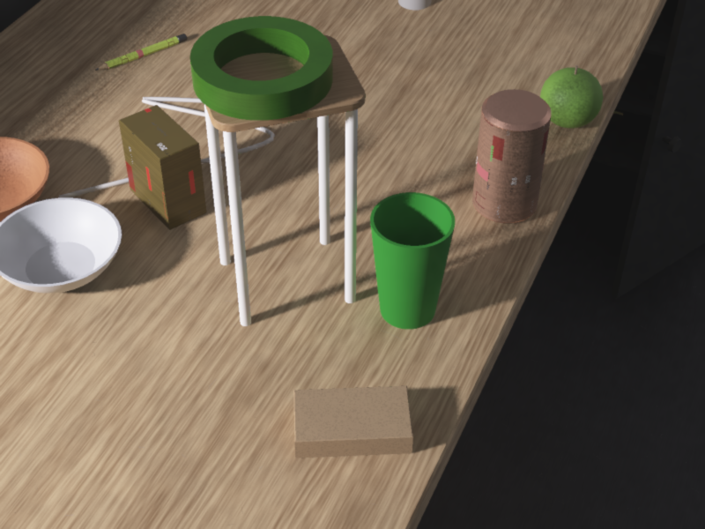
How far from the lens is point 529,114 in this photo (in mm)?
1067

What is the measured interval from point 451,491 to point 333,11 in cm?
81.3

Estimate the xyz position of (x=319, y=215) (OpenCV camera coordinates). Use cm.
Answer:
(-3.3, -4.9, 114.6)

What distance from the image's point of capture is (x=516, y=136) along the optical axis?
105.8 cm

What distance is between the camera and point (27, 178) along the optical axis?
117.2 centimetres

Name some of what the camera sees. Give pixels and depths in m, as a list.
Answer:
- can (510, 155): 1.074 m

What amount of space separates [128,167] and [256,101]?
0.325 meters

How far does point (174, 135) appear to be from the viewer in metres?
1.093

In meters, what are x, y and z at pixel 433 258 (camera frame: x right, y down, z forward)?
(0.069, -0.005, 0.964)

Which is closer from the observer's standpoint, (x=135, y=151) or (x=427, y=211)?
(x=427, y=211)

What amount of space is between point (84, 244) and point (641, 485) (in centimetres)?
110.1

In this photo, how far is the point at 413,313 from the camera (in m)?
1.014

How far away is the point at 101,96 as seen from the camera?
1.294 metres

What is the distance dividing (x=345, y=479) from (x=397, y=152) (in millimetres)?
429

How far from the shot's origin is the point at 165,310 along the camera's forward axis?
1047 mm

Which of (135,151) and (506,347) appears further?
(506,347)

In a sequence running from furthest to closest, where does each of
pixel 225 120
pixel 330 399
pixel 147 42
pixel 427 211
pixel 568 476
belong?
1. pixel 568 476
2. pixel 147 42
3. pixel 427 211
4. pixel 330 399
5. pixel 225 120

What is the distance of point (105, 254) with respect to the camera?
1.084 metres
